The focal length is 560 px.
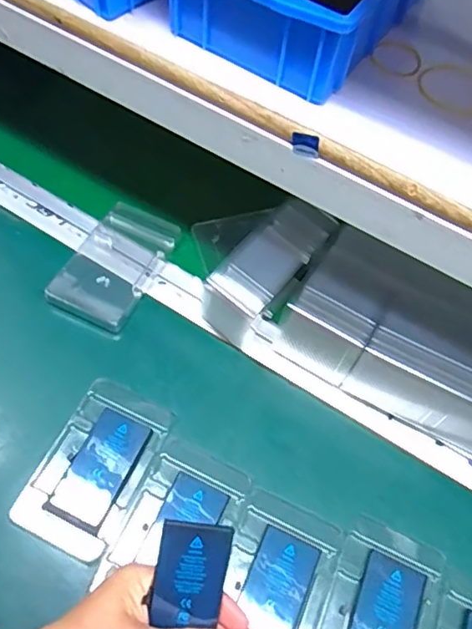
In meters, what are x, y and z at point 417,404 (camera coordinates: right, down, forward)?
(0.158, 0.078, 0.492)

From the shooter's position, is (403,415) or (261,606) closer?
(261,606)

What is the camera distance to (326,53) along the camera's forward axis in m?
0.32

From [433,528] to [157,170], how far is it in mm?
664

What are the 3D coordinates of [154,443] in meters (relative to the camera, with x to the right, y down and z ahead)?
(-0.066, 0.104, 0.461)

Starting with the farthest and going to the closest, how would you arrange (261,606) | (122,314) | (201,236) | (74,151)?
(74,151) → (201,236) → (122,314) → (261,606)

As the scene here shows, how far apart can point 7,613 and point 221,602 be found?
16.2cm

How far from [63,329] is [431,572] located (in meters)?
0.36

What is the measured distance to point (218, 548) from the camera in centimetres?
35.4

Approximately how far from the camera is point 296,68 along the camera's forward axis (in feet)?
1.11

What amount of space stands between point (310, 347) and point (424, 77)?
24.9 cm

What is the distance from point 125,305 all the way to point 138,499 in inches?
6.95

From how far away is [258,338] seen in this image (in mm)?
517

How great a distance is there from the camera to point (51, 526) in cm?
42.7

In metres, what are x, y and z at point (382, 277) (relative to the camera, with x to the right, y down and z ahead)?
(0.126, -0.032, 0.483)

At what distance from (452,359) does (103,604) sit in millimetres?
303

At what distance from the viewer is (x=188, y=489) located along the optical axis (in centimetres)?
44.6

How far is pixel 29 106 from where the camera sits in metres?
0.76

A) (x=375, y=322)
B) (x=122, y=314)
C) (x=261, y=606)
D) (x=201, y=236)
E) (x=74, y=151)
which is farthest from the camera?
(x=74, y=151)

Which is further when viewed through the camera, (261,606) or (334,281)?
(334,281)

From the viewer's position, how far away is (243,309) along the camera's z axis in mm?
454

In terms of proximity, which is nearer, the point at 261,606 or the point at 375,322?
the point at 261,606

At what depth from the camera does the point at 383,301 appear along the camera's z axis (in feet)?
1.54
